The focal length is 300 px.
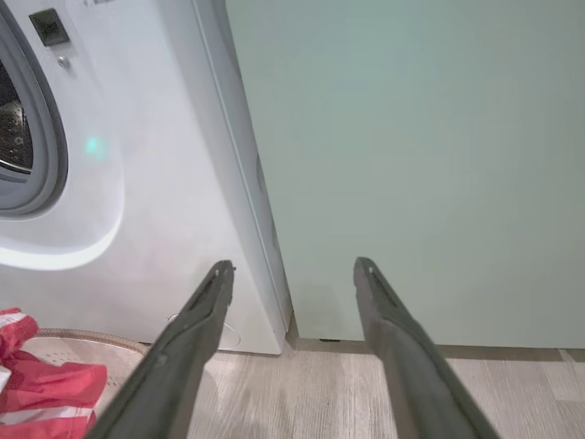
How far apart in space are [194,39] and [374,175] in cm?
16.2

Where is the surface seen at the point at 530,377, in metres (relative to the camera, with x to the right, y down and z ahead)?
(0.355, 0.236, 0.432)

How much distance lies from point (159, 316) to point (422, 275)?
37.0 cm

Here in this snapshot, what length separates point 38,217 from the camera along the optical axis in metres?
0.359

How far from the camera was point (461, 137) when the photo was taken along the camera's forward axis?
21.1 centimetres

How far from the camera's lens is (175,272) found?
35.8cm

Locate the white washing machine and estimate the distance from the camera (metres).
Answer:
(145, 183), 0.269 metres

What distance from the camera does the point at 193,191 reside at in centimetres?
26.7

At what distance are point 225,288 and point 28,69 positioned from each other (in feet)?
0.903

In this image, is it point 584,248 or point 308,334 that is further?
point 308,334

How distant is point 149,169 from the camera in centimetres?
25.6

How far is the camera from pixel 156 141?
0.236 metres

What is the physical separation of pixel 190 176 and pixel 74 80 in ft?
0.380

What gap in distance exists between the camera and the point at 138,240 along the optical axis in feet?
1.071

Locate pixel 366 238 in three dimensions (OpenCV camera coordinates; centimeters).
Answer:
(7.1, 1.8, 28.6)

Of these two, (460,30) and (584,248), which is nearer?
(460,30)

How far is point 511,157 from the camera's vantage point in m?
0.216

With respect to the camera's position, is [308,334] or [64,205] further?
[308,334]

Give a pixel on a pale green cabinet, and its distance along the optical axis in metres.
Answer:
[450,153], 0.219 metres
